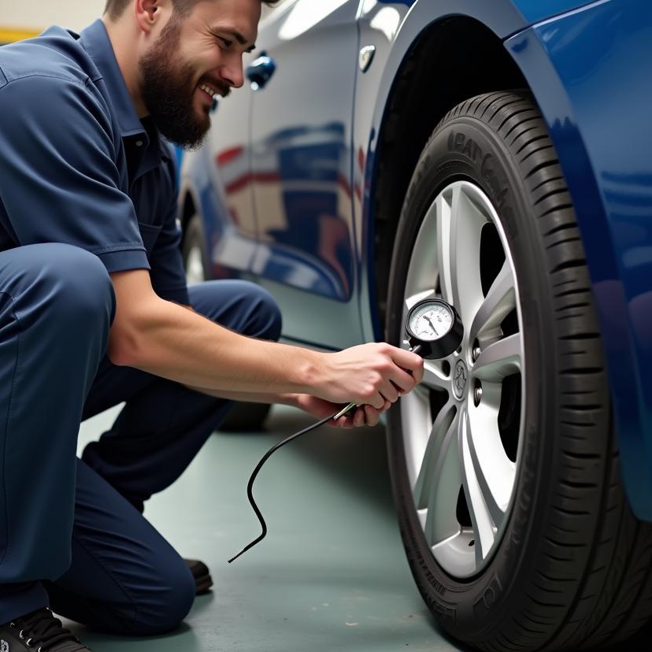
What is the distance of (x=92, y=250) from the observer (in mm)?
1339

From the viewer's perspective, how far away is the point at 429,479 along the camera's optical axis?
1.45 m

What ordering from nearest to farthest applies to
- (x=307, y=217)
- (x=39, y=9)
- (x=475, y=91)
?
(x=475, y=91) < (x=307, y=217) < (x=39, y=9)

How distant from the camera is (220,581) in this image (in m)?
1.71

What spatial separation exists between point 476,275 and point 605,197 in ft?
1.17

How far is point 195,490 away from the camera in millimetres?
2249

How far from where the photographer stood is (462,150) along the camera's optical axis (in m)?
1.32

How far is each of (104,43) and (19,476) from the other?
2.15ft

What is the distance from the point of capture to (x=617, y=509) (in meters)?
1.11

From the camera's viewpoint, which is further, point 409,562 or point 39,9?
point 39,9

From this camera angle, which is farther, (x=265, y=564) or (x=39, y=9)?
(x=39, y=9)

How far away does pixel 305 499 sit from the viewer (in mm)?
2197

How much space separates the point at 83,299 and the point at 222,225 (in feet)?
4.58

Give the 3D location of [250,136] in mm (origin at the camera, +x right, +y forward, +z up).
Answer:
(-168, 2317, 418)

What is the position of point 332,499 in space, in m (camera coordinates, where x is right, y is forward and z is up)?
(0.01, 2.20, -0.36)

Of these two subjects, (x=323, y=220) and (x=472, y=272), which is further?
(x=323, y=220)

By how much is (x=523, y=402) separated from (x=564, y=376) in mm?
89

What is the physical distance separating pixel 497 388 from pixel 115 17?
81cm

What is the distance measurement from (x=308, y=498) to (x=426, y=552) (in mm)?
776

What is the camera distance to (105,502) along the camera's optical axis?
153cm

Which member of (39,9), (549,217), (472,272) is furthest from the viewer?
(39,9)

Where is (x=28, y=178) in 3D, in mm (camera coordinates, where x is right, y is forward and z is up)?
(-368, 1302, 183)

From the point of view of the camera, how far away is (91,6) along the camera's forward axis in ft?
38.8
